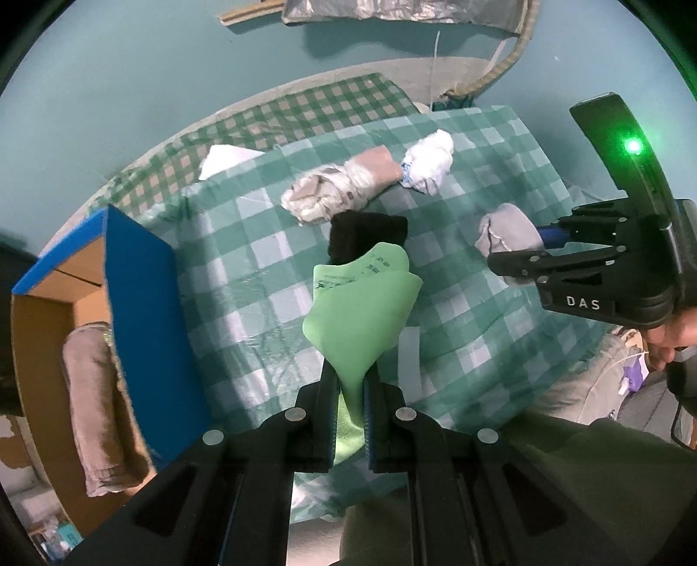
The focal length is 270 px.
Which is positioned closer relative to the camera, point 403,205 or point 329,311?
point 329,311

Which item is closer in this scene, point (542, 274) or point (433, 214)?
point (542, 274)

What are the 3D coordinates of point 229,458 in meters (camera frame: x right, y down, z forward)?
(-0.034, 0.048, 0.061)

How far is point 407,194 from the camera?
10.84 inches

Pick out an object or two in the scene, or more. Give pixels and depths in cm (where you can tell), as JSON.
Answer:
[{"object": "brownish-grey towel", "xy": [101, 409]}, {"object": "light green cloth", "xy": [362, 313], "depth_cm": 11.6}]

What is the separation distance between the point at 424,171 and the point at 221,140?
672mm

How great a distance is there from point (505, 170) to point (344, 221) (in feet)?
0.843

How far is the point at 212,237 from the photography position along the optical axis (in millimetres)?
252

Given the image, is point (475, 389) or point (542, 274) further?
point (475, 389)

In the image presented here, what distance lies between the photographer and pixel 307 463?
0.215 feet

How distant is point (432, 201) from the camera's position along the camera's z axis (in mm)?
276

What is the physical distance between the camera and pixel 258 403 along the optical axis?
225 mm

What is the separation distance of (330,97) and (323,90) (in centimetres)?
3.8

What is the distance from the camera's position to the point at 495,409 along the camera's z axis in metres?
0.235

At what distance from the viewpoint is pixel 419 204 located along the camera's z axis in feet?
0.898

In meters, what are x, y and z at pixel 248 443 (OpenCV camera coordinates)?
(-0.030, 0.045, 0.067)

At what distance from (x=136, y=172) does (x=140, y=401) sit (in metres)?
0.827

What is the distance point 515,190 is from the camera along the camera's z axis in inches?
11.37
